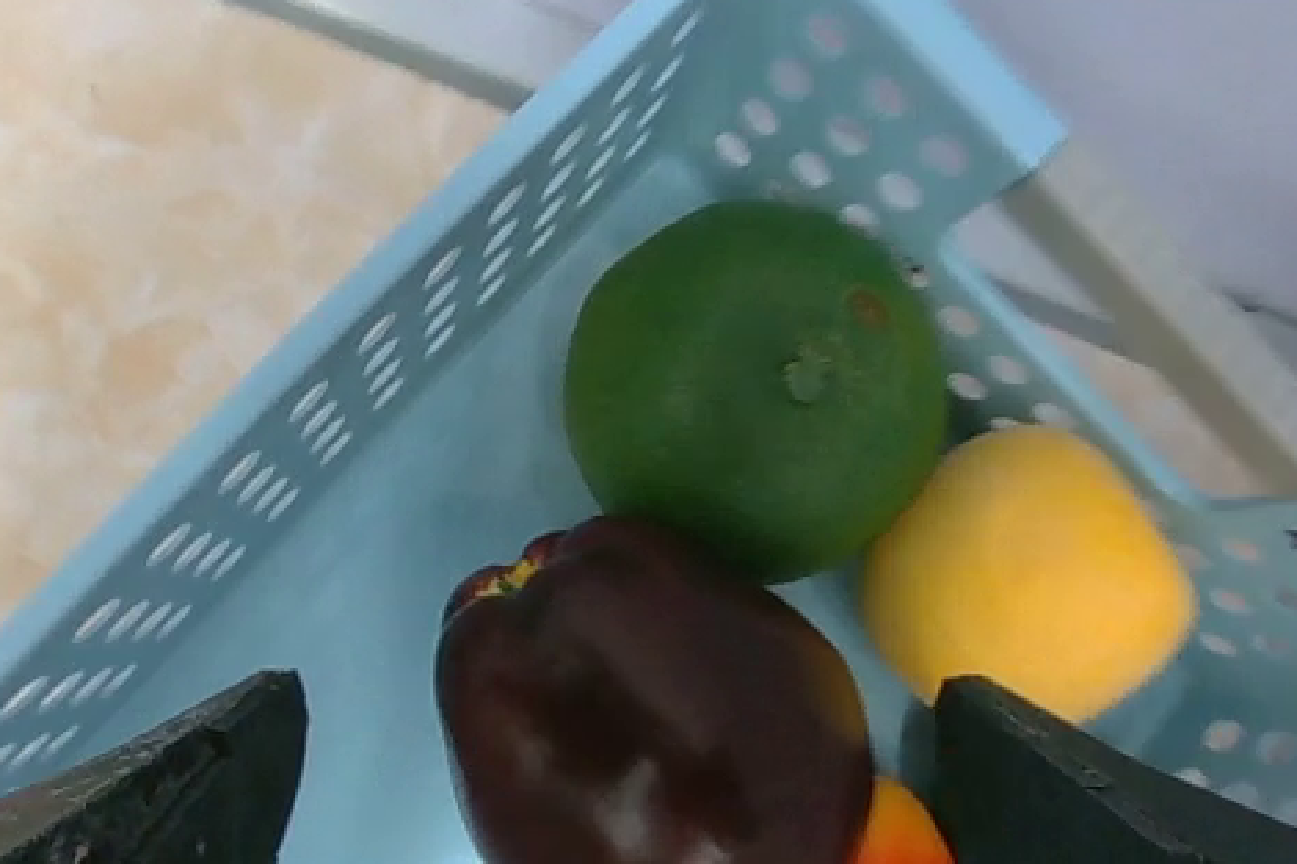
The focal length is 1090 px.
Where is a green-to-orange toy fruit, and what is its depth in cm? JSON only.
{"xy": [754, 401], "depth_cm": 19.2}
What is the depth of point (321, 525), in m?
0.23
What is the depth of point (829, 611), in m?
0.25
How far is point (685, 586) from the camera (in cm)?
18.0
